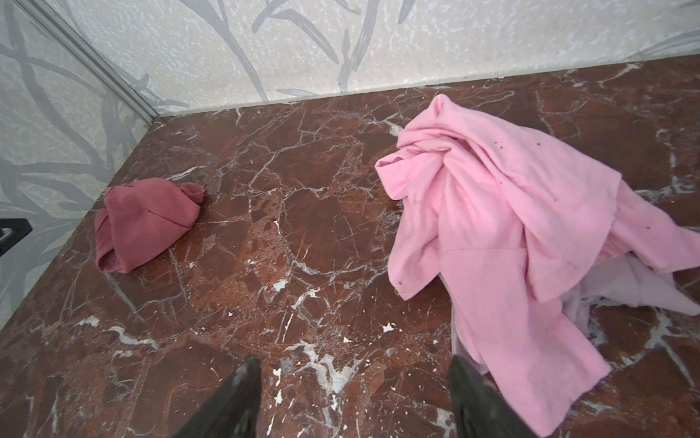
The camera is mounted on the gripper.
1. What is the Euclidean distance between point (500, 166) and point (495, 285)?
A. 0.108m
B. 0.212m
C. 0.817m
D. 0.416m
A. 0.108m
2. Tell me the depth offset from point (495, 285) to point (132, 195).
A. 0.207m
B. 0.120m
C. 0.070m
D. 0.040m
A. 0.207m
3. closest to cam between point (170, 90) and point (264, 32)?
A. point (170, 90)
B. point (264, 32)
B. point (264, 32)
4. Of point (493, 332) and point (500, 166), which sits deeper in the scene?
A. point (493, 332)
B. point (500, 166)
B. point (500, 166)
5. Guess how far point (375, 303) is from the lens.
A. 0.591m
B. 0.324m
B. 0.324m
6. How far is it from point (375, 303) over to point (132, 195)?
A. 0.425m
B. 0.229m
A. 0.425m
